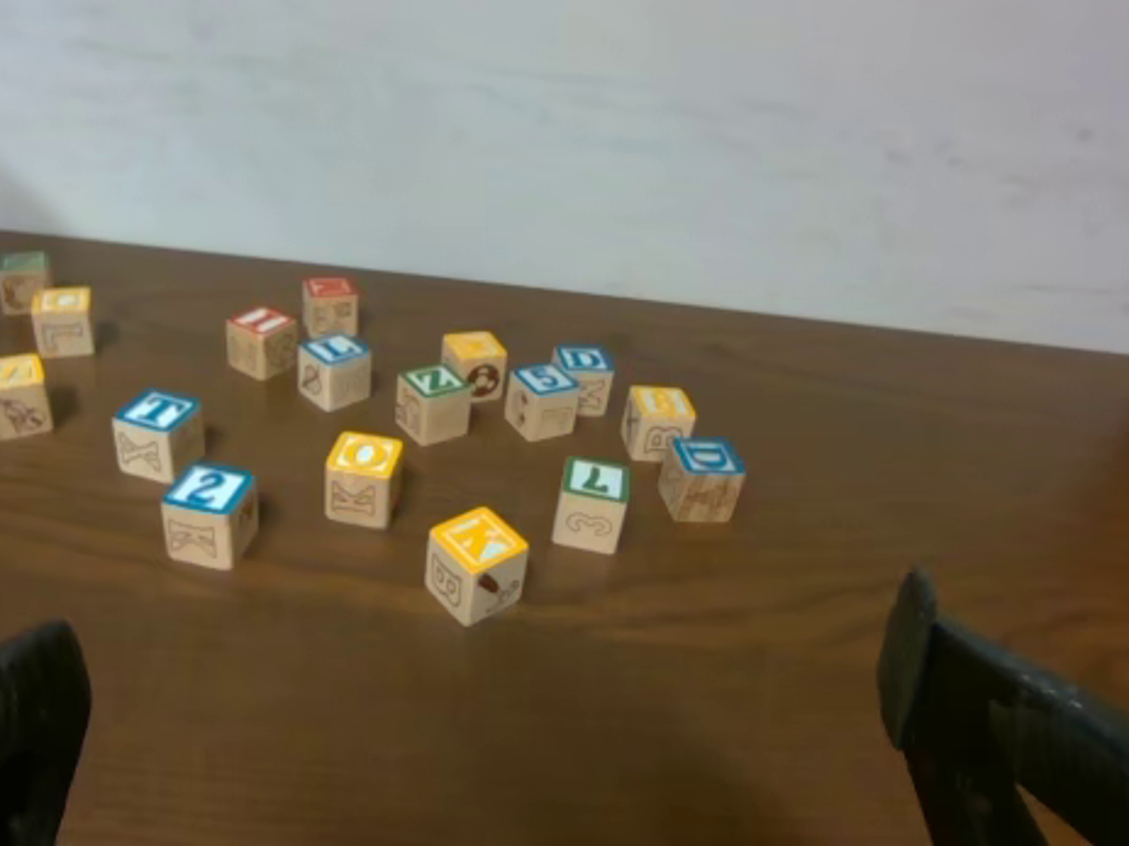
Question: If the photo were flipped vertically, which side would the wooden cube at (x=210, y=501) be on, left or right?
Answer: Left.

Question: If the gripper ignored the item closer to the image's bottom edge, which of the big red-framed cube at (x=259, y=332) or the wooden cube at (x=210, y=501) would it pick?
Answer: The big red-framed cube.

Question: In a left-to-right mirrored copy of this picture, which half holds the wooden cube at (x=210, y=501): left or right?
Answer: Right.

